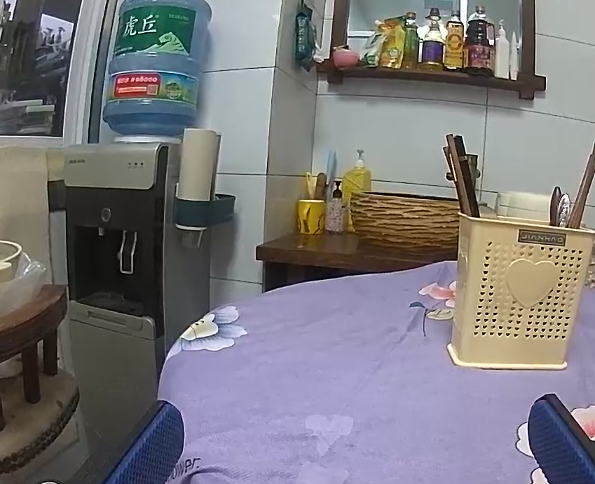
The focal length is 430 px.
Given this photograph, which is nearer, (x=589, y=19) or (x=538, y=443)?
(x=538, y=443)

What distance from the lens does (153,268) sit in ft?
3.217

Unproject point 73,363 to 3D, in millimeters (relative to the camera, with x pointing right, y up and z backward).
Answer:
(-663, -332, -1097)

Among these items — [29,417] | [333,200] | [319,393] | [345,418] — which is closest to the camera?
[345,418]

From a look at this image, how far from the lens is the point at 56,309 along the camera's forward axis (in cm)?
51.5

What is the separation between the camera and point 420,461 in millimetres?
257

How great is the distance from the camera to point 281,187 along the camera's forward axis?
126.2cm

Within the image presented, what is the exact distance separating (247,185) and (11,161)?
644 millimetres

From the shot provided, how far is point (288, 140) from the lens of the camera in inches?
50.27

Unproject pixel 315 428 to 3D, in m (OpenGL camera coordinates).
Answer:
(0.011, -0.138, -0.301)

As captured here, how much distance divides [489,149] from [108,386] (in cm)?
138.9

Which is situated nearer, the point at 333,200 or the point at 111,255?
the point at 111,255

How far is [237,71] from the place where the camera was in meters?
1.140

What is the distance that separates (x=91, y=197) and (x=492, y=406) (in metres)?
0.992

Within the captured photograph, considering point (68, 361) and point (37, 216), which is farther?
point (68, 361)

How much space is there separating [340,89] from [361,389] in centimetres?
129.0

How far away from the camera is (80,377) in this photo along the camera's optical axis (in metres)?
1.095

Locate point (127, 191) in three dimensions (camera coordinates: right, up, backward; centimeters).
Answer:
(-40.3, 12.2, -95.7)

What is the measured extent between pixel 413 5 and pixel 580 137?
0.750 metres

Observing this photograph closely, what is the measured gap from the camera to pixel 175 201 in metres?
0.993

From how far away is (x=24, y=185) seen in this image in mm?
921

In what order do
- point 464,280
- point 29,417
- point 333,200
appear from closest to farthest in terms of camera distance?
point 464,280 → point 29,417 → point 333,200

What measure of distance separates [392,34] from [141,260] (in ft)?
3.425
